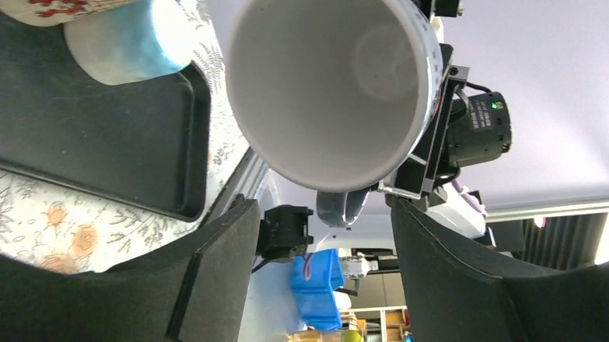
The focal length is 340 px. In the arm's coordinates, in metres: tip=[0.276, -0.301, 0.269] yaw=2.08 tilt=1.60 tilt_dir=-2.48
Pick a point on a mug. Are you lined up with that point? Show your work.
Mug: at (355, 134)
Going straight down, the gripper lands: left of the image
Error right in the image ~ -0.029 m (as if seen from straight overhead; perspective puts the point's pixel right of the landing spot)
Error up in the image ~ 0.007 m
Image right, in the arm's axes = (cos(yaw), sin(yaw)) = (cos(2.08), sin(2.08)) = (-0.487, 0.873)
Image up, in the arm's axes = (-sin(yaw), cos(yaw)) = (-0.873, -0.487)
Move = error right * image right + error up * image up = -0.029 * (-0.487, 0.873) + 0.007 * (-0.873, -0.487) = (0.008, -0.029) m
Goal = tip + move = (0.276, -0.301) + (0.008, -0.029) = (0.284, -0.330) m
Length of the move = sqrt(0.008**2 + (-0.029)**2) = 0.030 m
Lined up (within 0.02 m)? 0.030 >= 0.02, so no
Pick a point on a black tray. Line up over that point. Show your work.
Black tray: at (110, 141)
Going straight down, the gripper lands: left of the image
Error right in the image ~ 0.058 m
Error up in the image ~ 0.182 m
Image right, in the arm's axes = (cos(yaw), sin(yaw)) = (cos(2.08), sin(2.08)) = (-0.487, 0.873)
Image up, in the arm's axes = (-sin(yaw), cos(yaw)) = (-0.873, -0.487)
Move = error right * image right + error up * image up = 0.058 * (-0.487, 0.873) + 0.182 * (-0.873, -0.487) = (-0.187, -0.038) m
Goal = tip + move = (0.276, -0.301) + (-0.187, -0.038) = (0.089, -0.339) m
Length of the move = sqrt((-0.187)**2 + (-0.038)**2) = 0.191 m
Already lined up (within 0.02 m)? 0.191 >= 0.02, so no
